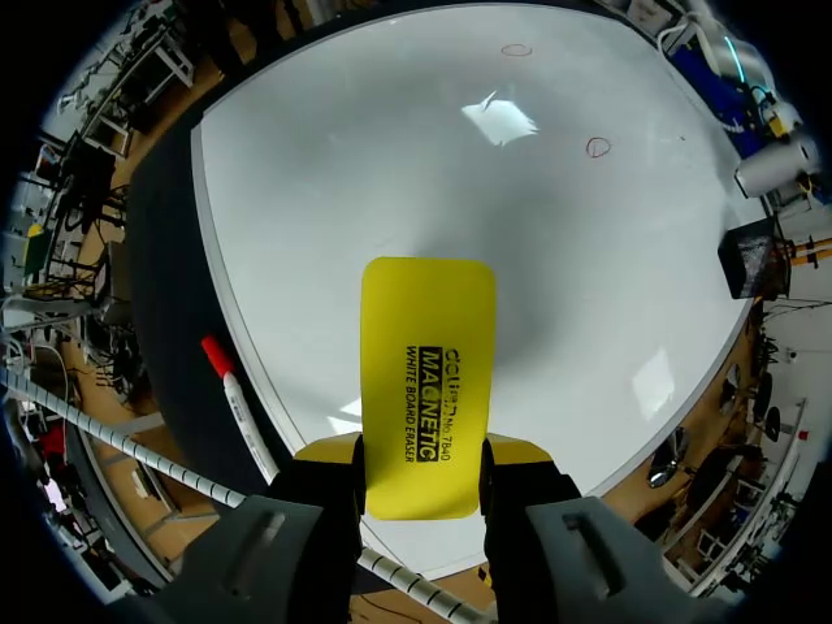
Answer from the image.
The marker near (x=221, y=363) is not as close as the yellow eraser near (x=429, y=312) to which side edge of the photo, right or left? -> right
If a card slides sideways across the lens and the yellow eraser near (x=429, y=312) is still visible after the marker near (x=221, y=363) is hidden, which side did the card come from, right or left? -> left
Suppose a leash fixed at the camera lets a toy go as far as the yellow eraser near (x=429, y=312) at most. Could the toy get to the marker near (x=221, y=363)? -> no
